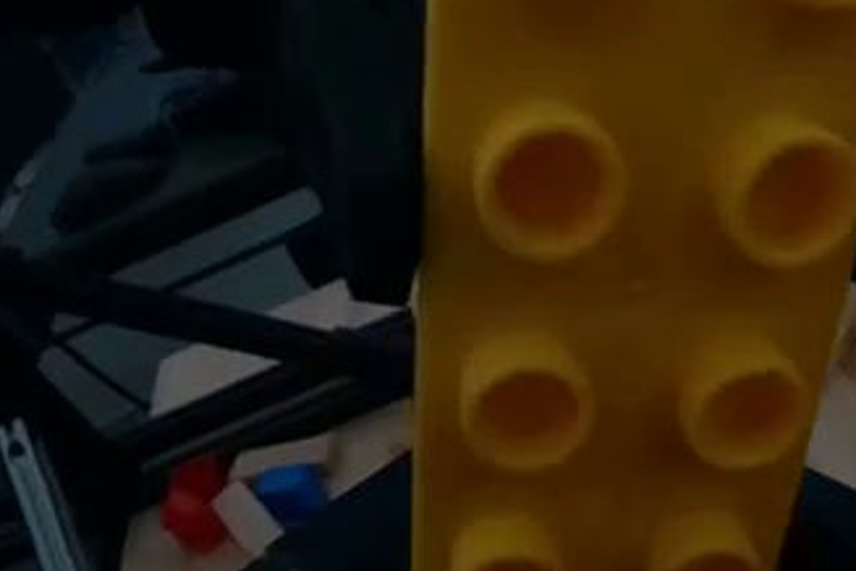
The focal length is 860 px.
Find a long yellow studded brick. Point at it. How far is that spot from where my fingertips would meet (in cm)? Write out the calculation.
Where the fingertips would meet: at (606, 476), depth ≈ 10.9 cm
Long yellow studded brick: at (674, 250), depth ≈ 6.5 cm
Ahead = object depth - fingertip depth = 6.5 - 10.9 = -4.4 cm
Right of the fingertips ≈ 0.1 cm
Down from the fingertips ≈ -2.5 cm
Straight-line distance = √(ahead² + right² + down²) = √((-4.4)² + 0.1² + (-2.5)²) = 5.1 cm
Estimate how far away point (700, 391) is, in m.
0.068
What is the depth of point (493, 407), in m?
0.069
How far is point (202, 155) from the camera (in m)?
0.903
